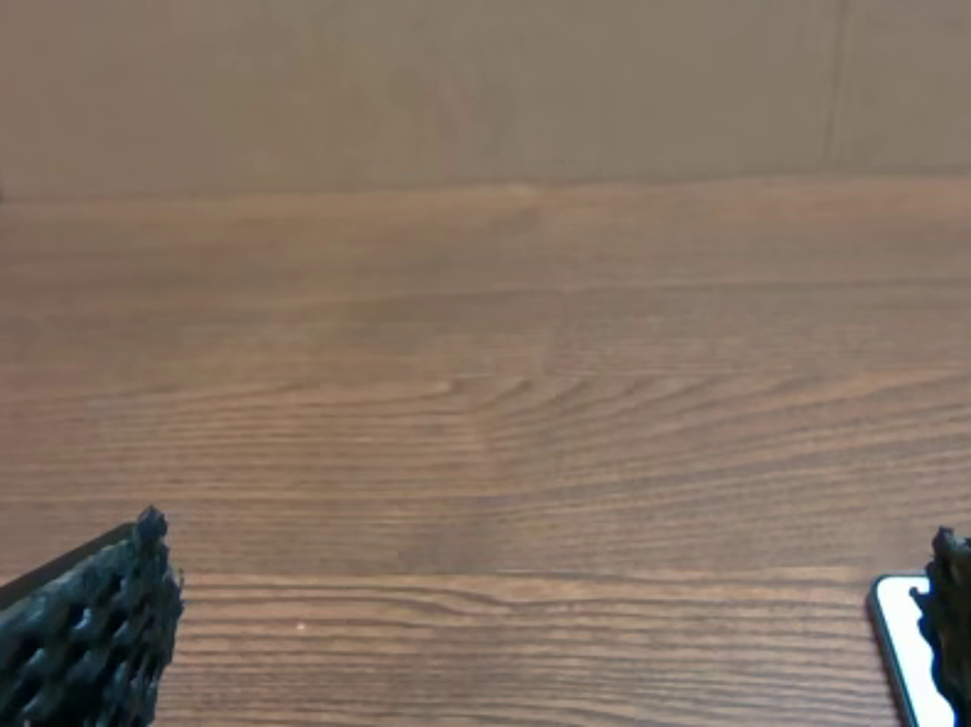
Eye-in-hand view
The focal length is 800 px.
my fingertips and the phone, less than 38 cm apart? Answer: yes
